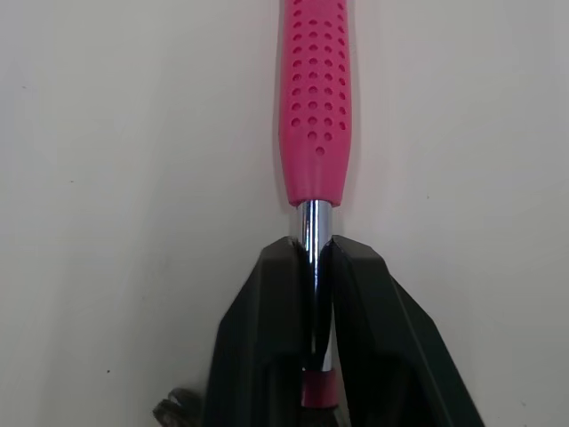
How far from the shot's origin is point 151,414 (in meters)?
0.09

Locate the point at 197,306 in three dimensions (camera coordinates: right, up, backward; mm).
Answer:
(-25, -26, -99)

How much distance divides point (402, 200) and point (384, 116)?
1.10 inches

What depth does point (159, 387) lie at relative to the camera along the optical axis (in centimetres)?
9.4

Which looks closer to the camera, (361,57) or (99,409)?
(99,409)

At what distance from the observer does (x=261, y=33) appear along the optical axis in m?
0.12

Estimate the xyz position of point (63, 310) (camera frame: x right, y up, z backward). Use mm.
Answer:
(-63, -27, -98)

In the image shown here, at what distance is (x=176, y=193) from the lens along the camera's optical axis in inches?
4.20

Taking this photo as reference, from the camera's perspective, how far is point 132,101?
0.370 feet

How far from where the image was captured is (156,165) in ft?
0.36

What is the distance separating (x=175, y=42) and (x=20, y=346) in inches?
4.12

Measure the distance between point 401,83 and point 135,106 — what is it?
0.288ft

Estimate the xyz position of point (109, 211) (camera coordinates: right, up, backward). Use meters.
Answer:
(-0.054, 0.002, -0.105)

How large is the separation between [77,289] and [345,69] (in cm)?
10.2

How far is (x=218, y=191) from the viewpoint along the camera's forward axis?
0.351 feet

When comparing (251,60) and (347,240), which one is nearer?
(347,240)

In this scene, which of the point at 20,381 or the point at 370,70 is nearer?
the point at 20,381

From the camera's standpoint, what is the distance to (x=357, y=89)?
0.11 m

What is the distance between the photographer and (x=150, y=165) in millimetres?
108

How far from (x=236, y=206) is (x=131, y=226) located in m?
0.03

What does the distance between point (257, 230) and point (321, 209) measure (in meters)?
0.02
